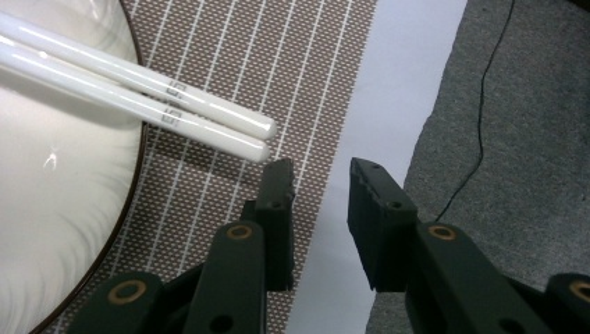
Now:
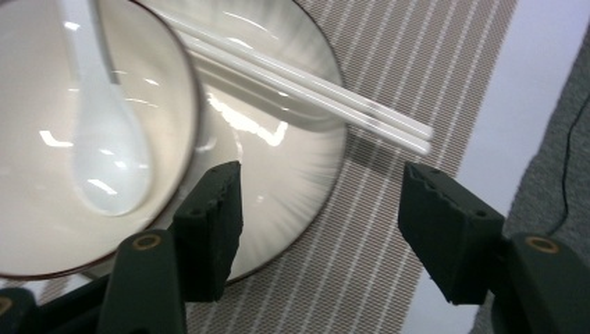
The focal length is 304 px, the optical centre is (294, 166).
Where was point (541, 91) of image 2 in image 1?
[431, 35]
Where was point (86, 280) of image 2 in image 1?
out of view
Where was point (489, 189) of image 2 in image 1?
hidden
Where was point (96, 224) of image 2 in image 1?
out of view
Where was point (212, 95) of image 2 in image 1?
out of view
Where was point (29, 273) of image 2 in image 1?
out of view
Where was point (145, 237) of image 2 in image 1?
on the gripper
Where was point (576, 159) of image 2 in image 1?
[489, 104]
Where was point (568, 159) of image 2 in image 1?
[482, 104]
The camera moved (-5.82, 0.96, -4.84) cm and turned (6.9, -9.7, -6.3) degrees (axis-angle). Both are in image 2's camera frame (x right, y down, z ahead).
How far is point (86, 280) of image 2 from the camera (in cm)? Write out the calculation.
In image 1: out of view, so can't triangulate
Depth by eye ≈ 17.5 cm
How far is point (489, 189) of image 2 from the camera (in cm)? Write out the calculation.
In image 1: hidden, so can't triangulate
Depth by eye ≈ 18.2 cm
